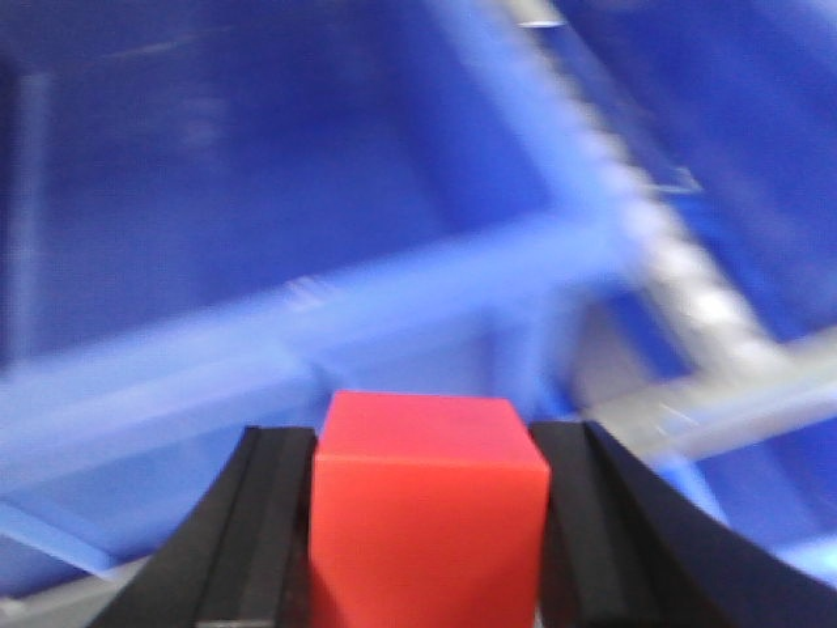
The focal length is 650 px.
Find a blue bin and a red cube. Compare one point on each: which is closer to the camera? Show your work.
Blue bin: pixel (275, 206), depth ≈ 47.2 cm
Red cube: pixel (428, 497), depth ≈ 8.9 cm
Depths: 8.9 < 47.2
Closer to the camera: red cube
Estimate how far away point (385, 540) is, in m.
0.09
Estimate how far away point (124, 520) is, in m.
0.27
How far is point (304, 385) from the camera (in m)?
0.24
